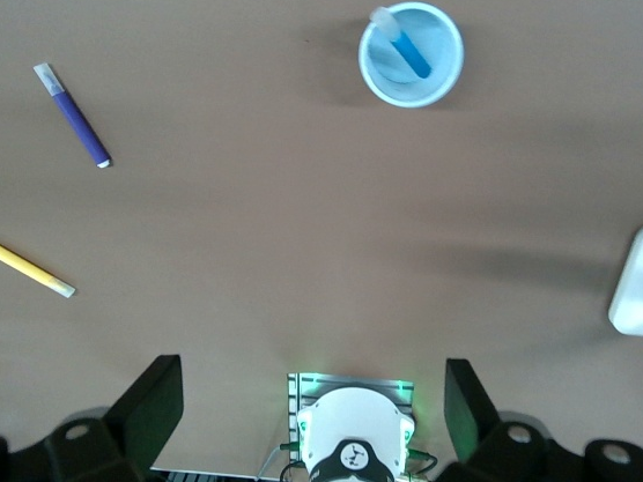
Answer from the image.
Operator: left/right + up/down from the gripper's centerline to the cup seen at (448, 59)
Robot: right by 11.0 cm; up by 16.9 cm
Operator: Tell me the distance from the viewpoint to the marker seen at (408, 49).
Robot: 42.4 cm
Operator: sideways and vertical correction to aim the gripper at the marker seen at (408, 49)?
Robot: right by 7.2 cm; up by 17.8 cm
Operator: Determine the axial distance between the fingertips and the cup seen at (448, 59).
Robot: 28.3 cm
